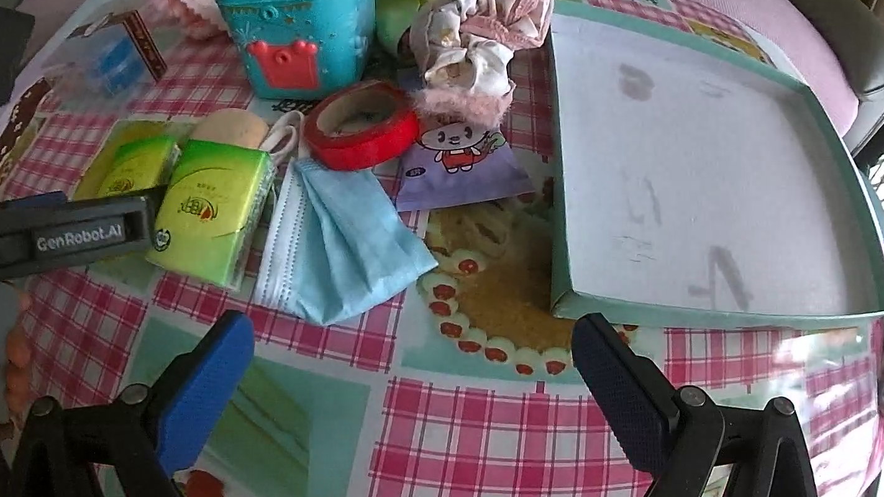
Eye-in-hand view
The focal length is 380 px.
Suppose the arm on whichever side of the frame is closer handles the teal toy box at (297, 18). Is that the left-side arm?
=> yes
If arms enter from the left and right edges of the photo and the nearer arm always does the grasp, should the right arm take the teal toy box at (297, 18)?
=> no
